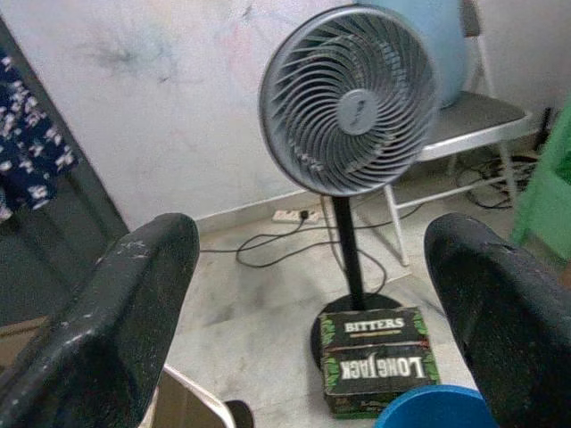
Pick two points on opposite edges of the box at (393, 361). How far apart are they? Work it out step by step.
Real size ≈ 22.8 cm
Endpoints: (321, 367), (433, 359)
Size in pixels = √((433 - 321)² + (367 - 359)²) = 112 px
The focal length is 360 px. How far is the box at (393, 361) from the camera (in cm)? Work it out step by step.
Distance = focal length · real size / size in pixels = 360 · 22.8 / 112 = 73.3 cm
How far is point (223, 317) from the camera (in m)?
1.102
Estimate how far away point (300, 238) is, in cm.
131.8
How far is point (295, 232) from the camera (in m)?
1.351
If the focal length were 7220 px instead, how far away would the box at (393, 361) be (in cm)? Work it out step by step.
Distance = focal length · real size / size in pixels = 7220 · 22.8 / 112 = 1469.8 cm
